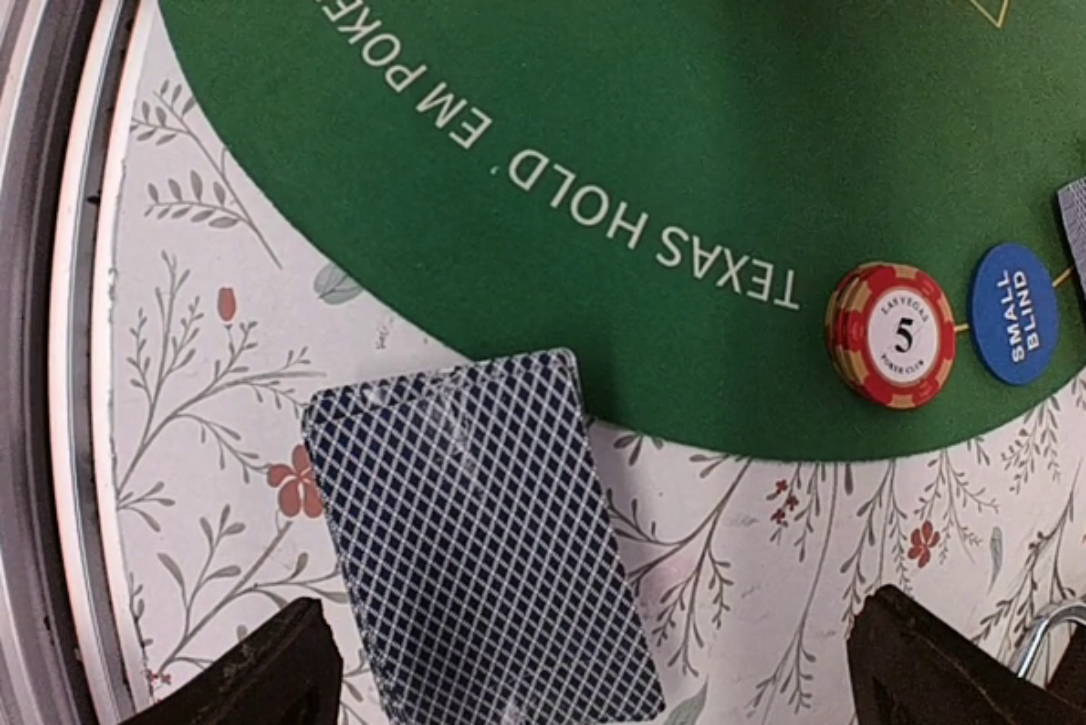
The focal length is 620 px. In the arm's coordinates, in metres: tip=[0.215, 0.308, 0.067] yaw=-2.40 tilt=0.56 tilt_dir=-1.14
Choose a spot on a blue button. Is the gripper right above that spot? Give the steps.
Blue button: at (1015, 304)
Where the gripper would land: (563, 573)
Error right in the picture ≈ 0.158 m
Error up in the picture ≈ 0.060 m
Picture right, in the arm's axes = (cos(yaw), sin(yaw)) = (cos(-2.40), sin(-2.40)) = (-0.737, -0.675)
Picture up, in the arm's axes = (-sin(yaw), cos(yaw)) = (0.675, -0.737)
Move = error right * picture right + error up * picture up = 0.158 * (-0.737, -0.675) + 0.060 * (0.675, -0.737) = (-0.076, -0.151) m
Goal = tip + move = (0.215, 0.308) + (-0.076, -0.151) = (0.139, 0.157) m
Length of the move = sqrt((-0.076)^2 + (-0.151)^2) = 0.169 m
Lined up (within 0.02 m)? 0.169 >= 0.02, so no
